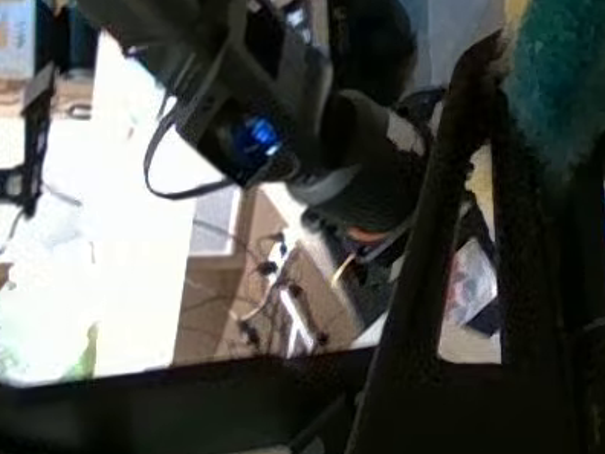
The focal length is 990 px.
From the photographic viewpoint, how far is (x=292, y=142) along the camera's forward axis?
60.9cm

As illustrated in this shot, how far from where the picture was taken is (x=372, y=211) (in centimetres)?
66.3

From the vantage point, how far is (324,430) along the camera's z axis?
0.339 metres

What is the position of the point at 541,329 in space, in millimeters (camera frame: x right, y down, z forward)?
(21, 9, 87)

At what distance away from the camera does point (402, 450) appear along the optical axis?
0.259 feet

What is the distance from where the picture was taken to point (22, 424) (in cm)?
30.3

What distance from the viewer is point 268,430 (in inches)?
13.26

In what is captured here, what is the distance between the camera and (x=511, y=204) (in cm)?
10.1

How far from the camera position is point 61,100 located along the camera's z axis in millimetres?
2400

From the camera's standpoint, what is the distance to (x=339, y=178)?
64.1 centimetres

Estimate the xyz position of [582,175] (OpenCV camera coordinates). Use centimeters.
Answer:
(3.1, -0.6, 10.5)
